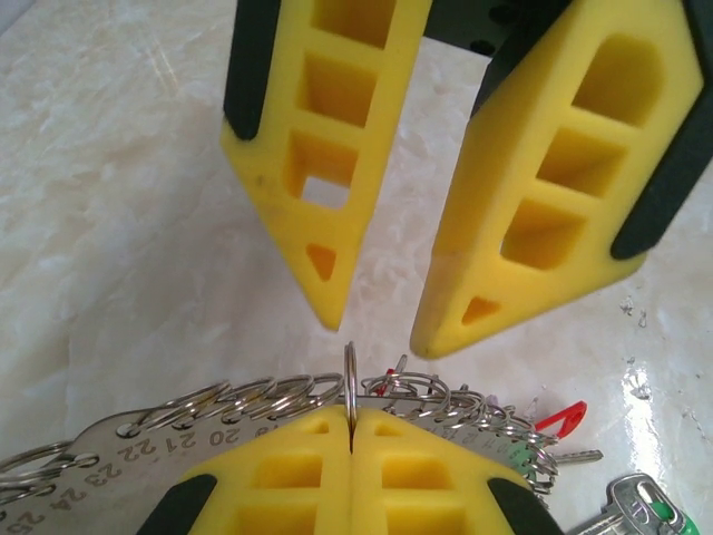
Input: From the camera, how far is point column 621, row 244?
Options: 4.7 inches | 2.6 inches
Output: 2.6 inches
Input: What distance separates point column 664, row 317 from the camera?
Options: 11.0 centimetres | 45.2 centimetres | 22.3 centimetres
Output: 22.3 centimetres
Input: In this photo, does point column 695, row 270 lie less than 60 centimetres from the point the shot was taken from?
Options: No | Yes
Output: Yes
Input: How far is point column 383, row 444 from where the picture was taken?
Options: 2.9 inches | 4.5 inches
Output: 2.9 inches
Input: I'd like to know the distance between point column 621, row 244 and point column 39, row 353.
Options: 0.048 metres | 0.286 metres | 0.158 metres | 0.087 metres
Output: 0.286 metres
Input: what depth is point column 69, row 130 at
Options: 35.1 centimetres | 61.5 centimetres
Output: 35.1 centimetres
